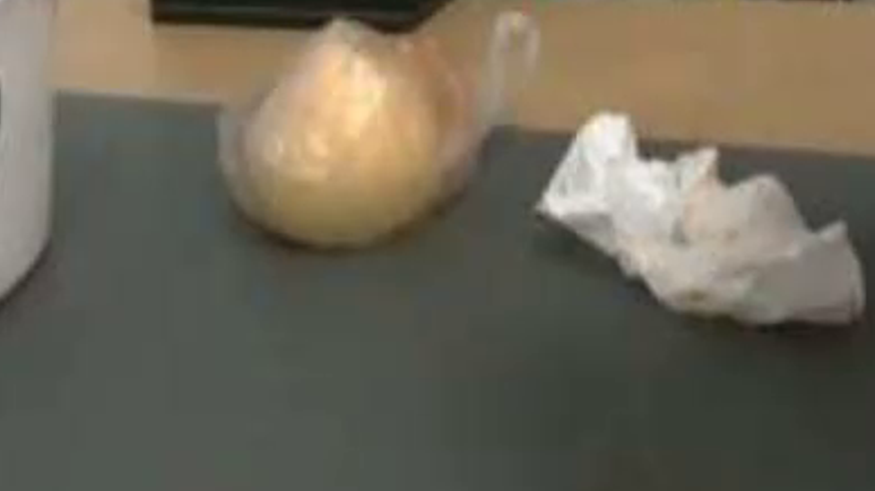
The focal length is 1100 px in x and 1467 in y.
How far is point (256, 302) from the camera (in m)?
0.41
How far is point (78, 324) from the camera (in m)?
0.40
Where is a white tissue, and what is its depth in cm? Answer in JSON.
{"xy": [717, 250], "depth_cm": 37.2}
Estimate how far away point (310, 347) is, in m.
0.38
